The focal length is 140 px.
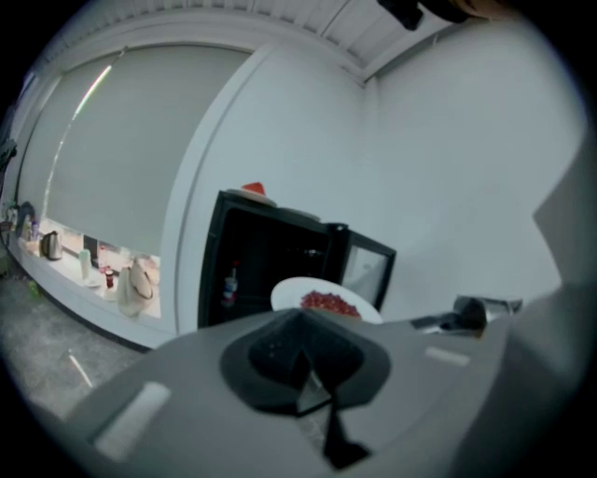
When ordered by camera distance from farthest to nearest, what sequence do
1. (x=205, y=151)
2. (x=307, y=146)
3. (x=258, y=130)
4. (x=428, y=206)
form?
(x=307, y=146) > (x=258, y=130) > (x=205, y=151) > (x=428, y=206)

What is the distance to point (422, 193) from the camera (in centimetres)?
52.9

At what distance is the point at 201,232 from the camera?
601 mm

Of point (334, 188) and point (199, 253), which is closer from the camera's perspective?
point (199, 253)

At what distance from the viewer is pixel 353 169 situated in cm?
87.7

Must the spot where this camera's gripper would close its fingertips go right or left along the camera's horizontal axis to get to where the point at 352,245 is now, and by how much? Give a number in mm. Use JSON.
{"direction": "right", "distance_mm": 147}

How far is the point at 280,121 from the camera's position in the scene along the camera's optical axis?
685 millimetres

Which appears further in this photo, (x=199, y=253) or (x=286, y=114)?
(x=286, y=114)

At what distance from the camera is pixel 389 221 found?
0.660 m

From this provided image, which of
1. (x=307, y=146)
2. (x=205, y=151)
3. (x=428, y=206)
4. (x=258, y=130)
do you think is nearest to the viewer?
(x=428, y=206)

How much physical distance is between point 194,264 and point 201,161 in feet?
1.711

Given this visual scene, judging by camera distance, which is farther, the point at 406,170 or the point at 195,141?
the point at 406,170

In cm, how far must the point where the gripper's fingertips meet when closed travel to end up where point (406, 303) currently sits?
65.2

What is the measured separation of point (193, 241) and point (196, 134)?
553mm

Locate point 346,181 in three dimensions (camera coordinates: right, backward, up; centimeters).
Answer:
(30.7, -86.1, 38.0)

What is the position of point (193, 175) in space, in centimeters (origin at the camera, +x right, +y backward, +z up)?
(-51.7, -55.3, 31.3)

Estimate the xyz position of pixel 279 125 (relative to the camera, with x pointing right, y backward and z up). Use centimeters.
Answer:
(-12.0, -68.6, 66.6)

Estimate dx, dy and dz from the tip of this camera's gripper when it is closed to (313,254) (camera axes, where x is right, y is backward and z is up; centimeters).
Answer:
(4.0, -36.5, 0.1)

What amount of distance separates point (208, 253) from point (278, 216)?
20.0 cm

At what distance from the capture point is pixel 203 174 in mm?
583

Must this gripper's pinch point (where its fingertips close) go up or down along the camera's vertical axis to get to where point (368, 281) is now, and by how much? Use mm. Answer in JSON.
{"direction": "down", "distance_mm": 134}

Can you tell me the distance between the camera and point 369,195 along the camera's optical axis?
787mm

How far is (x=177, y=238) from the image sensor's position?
553 millimetres

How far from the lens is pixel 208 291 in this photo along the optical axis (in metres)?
0.306

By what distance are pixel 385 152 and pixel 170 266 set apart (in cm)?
137.7

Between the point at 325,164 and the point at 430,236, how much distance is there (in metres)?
0.688

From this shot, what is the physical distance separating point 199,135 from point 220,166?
0.717 feet
